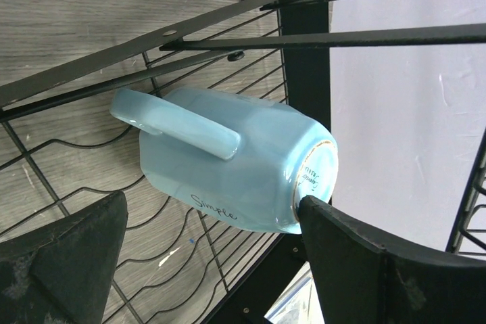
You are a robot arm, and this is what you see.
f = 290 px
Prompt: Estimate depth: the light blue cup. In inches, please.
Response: 5.6

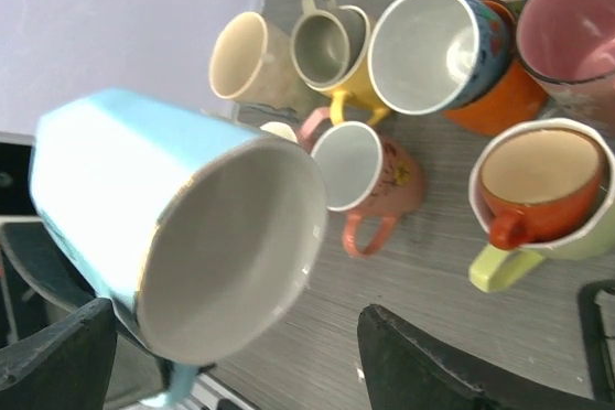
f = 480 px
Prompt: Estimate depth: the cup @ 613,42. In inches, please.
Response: 14.0

